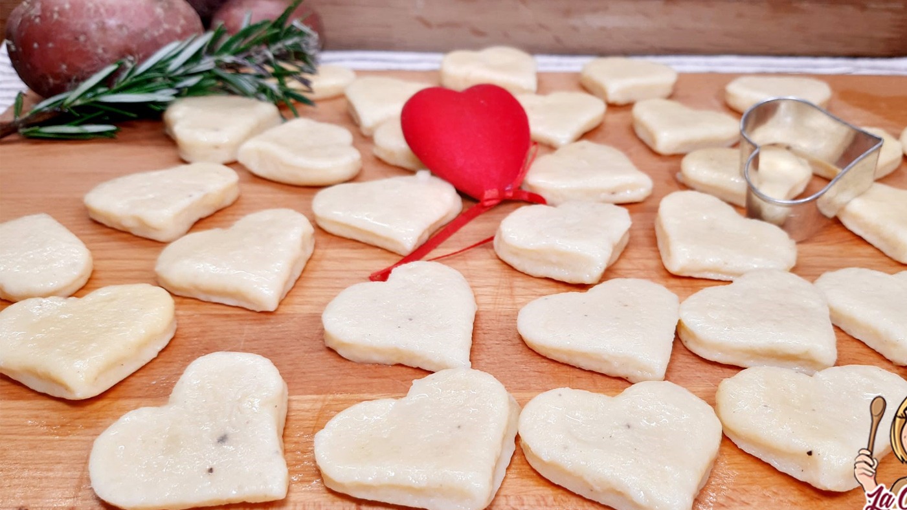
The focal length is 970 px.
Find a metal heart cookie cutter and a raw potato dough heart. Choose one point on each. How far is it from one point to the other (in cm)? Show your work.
Metal heart cookie cutter: pixel (813, 147), depth ≈ 40.0 cm
Raw potato dough heart: pixel (423, 444), depth ≈ 25.5 cm
Offset in the image plane ≈ 17.7 cm
Depth offset = 40.0 - 25.5 = 14.5 cm
Straight-line distance = sqrt(offset in the image plane^2 + depth offset^2) = sqrt(17.7^2 + 14.5^2) = 22.9 cm
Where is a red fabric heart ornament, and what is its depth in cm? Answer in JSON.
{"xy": [467, 150], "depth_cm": 36.3}
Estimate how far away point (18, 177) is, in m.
0.37
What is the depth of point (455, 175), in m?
0.36
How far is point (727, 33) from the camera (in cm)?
50.8
